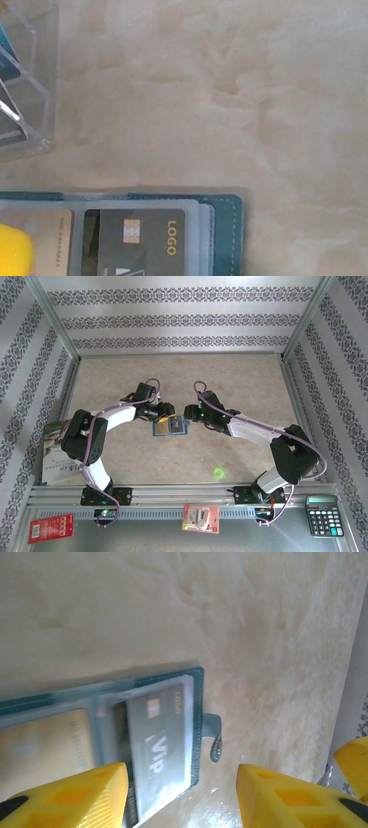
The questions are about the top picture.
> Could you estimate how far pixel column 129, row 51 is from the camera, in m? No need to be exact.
Somewhere near 0.24 m.
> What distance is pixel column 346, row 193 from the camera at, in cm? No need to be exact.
18 cm from the camera.
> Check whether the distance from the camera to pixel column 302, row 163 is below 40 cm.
Yep
